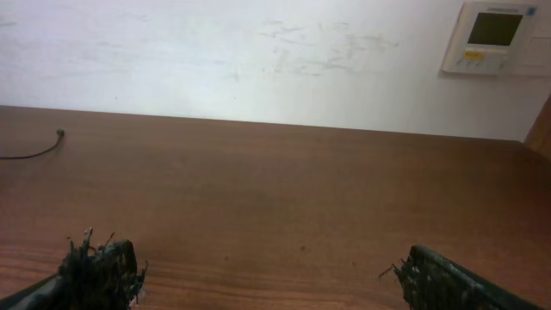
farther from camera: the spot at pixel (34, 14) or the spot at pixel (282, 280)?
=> the spot at pixel (34, 14)
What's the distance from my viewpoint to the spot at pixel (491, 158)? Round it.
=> 0.55 meters
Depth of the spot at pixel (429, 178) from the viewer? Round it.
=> 0.46 meters
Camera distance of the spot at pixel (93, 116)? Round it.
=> 0.60 meters
